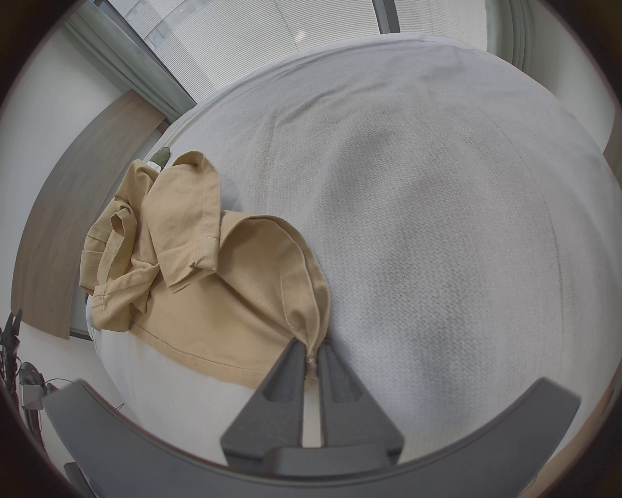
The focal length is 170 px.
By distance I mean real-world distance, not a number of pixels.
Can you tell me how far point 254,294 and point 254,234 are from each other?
34mm

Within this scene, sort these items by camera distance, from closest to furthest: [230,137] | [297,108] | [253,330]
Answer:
[253,330] → [297,108] → [230,137]

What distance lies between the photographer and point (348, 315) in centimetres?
8.1

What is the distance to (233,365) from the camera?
91 millimetres

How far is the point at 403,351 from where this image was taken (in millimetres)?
66

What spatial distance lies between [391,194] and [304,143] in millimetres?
100

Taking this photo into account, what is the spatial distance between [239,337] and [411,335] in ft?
0.325

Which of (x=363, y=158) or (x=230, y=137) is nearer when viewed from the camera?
(x=363, y=158)

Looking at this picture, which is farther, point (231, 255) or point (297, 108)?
point (297, 108)

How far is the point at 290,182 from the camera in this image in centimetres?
13.0

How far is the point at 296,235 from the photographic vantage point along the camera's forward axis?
9.3 cm

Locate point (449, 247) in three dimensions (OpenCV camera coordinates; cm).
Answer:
(7.3, -0.1, 7.2)

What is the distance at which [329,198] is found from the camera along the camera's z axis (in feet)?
0.361

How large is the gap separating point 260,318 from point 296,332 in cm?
2.6

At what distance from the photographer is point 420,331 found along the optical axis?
0.217 feet

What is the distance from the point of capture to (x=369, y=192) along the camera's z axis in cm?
10.0

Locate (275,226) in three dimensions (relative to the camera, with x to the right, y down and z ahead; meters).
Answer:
(-0.019, -0.013, 0.092)

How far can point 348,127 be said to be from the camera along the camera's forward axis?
0.130 meters

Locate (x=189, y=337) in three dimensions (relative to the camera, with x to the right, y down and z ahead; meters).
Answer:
(-0.099, 0.072, 0.109)

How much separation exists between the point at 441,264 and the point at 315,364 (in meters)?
0.080

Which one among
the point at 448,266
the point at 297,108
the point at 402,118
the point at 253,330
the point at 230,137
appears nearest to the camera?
the point at 448,266

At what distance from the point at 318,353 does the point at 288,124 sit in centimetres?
22.3

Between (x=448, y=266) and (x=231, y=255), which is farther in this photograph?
(x=231, y=255)
